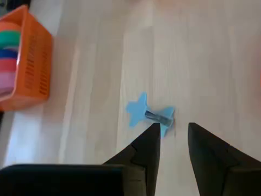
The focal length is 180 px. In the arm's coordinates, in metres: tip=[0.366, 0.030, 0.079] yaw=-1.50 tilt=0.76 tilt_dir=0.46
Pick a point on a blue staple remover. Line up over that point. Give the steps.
Blue staple remover: pixel (150, 115)
Where the gripper would land: (194, 143)
Gap right in the picture ≈ -0.050 m
Gap up in the picture ≈ 0.035 m
Picture right, in the arm's axes = (cos(yaw), sin(yaw)) = (cos(-1.50), sin(-1.50)) = (0.071, -0.997)
Picture up, in the arm's axes = (-sin(yaw), cos(yaw)) = (0.997, 0.071)
Move = gap right * picture right + gap up * picture up = -0.050 * (0.071, -0.997) + 0.035 * (0.997, 0.071) = (0.031, 0.052) m
New position = tip + move = (0.366, 0.030) + (0.031, 0.052) = (0.397, 0.082) m
Distance to move = sqrt(0.031^2 + 0.052^2) = 0.061 m
Lined up to begin with (within 0.02 m)? 0.061 >= 0.02, so no
